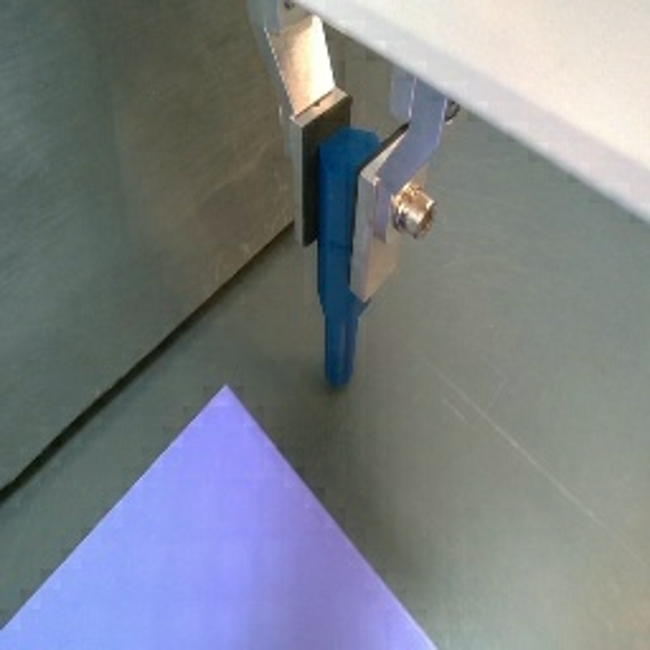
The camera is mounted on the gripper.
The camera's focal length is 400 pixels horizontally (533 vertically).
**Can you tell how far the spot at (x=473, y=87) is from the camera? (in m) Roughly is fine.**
Around 0.07m.

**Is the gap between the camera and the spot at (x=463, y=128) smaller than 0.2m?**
No.

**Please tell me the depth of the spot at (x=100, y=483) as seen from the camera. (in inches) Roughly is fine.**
Around 7in.

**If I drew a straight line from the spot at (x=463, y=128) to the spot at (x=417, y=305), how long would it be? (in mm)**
Somewhere around 146mm.

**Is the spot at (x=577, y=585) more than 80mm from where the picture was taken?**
Yes.

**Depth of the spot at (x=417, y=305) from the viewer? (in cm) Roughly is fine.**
Looks like 23cm.

